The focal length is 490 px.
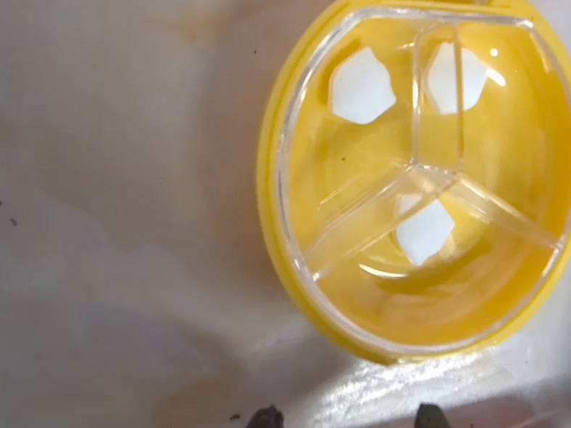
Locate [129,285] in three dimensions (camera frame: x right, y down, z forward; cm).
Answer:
(-2.8, 1.2, 9.7)

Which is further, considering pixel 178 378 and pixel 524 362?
pixel 524 362

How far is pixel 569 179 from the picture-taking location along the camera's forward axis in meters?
0.10

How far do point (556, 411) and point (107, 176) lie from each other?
0.12 m

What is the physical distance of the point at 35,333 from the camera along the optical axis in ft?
0.31

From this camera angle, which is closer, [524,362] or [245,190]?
[245,190]

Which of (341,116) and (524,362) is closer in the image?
(341,116)

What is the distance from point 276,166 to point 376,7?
0.113ft

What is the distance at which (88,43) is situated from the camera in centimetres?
8.8

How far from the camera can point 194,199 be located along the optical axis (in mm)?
97

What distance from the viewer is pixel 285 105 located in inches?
3.46

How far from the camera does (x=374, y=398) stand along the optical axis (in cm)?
11.5

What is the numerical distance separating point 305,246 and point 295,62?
34 millimetres

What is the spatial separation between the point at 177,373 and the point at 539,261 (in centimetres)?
8.0

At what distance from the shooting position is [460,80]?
0.10 meters

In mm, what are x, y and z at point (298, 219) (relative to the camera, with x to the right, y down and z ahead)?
(3, 1, 98)

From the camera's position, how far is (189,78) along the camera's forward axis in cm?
9.3

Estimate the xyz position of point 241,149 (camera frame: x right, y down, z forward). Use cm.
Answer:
(-0.8, -1.2, 9.7)

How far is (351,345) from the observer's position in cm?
9.8

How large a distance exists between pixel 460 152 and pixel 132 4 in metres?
0.07
